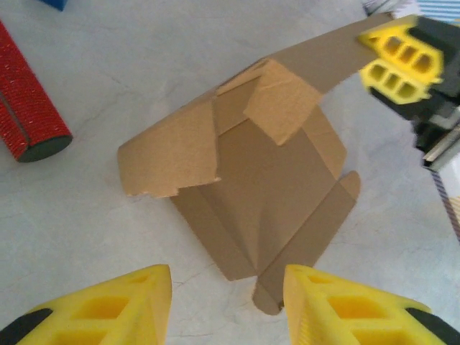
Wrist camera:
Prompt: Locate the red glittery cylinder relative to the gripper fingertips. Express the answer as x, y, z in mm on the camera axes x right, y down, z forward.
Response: [-125, -63, 88]

